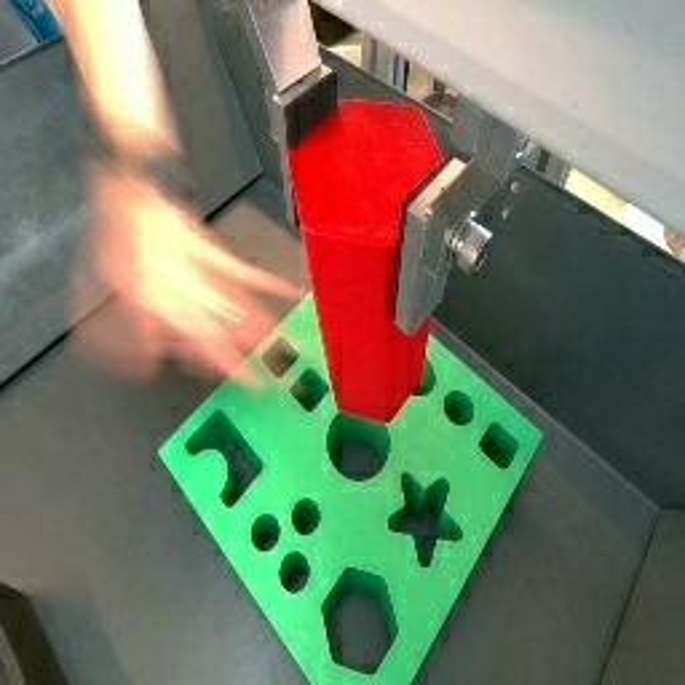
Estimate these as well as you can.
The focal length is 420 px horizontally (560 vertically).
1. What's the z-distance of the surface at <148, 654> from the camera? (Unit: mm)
321
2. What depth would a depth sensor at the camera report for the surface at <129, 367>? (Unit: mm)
442
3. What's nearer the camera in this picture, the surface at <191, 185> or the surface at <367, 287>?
surface at <367, 287>
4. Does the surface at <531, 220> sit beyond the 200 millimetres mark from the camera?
yes
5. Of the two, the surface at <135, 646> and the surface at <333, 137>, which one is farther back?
surface at <135, 646>
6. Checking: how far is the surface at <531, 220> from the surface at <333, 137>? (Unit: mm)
252
